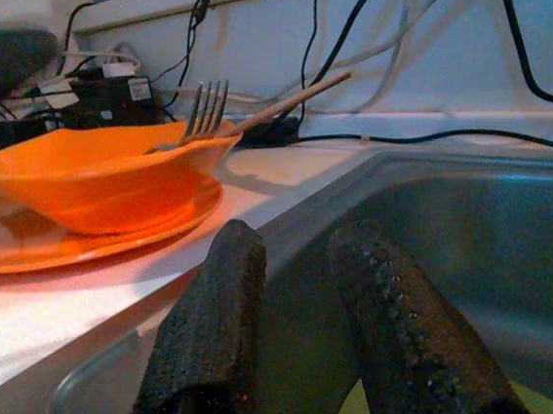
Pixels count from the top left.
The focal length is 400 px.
Question: Please report the distance between the lens and the spot at (21,377). I need it in centimetres. No need to be exact. Number only.
Answer: 15

Question: Between the spot at (403,274) and the orange plate at pixel (23,246), which is at greater depth?
Answer: orange plate at pixel (23,246)

Question: For this image, is the fork at pixel (203,115) less than 67 cm away from the camera?
Answer: Yes.

Question: Which object lies further away from the lens, the spot at (485,365) or the orange bowl at pixel (100,177)?
Answer: orange bowl at pixel (100,177)

Question: For this image, determine the depth of the spot at (99,339). I need it in centimetres. No need to be exact. Number only.
Answer: 17

Question: Say the depth of the spot at (89,353). I need it in centimetres. No need to be exact. Number only.
Answer: 16

